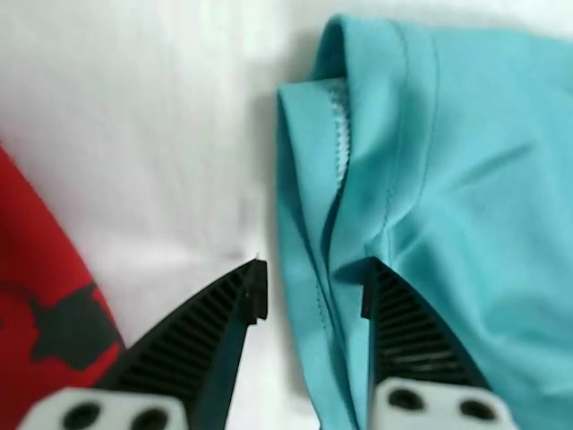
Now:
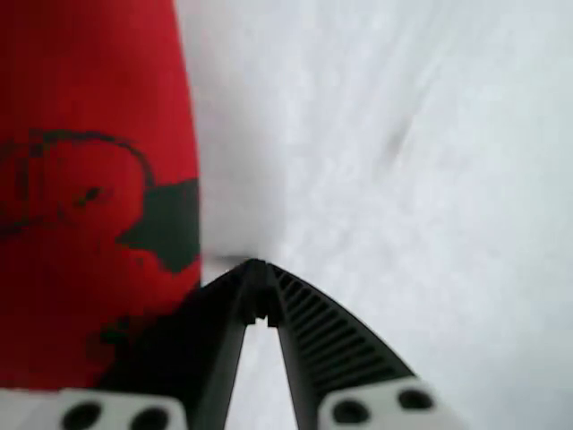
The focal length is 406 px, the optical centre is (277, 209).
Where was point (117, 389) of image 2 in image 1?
on the gripper
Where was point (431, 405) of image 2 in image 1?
on the gripper
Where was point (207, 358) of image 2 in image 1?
on the gripper
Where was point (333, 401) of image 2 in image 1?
on the gripper
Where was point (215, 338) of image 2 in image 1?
on the gripper
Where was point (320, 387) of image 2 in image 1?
on the gripper
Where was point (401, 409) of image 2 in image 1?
on the gripper
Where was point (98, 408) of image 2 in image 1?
on the gripper
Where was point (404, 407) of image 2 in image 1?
on the gripper
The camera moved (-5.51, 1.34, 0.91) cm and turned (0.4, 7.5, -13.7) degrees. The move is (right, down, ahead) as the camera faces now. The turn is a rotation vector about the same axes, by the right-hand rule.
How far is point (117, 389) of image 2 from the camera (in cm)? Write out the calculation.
In image 1: it moves with the camera, so can't triangulate
Depth by eye ≈ 7.7 cm
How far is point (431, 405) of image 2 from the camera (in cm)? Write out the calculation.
In image 1: it moves with the camera, so can't triangulate
Depth by eye ≈ 7.4 cm
